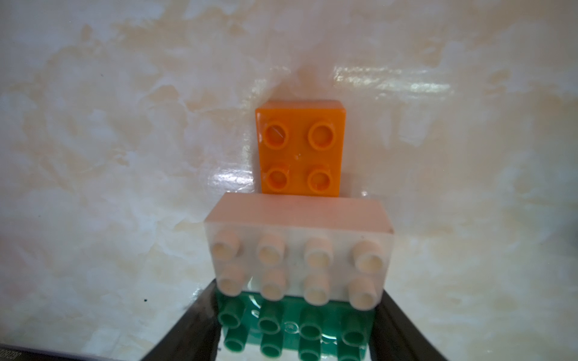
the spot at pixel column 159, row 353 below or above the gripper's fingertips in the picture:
below
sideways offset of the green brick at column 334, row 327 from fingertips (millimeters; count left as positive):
-16
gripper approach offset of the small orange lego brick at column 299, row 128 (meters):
0.006
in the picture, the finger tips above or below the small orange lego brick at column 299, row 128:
below
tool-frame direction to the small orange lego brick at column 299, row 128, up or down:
up
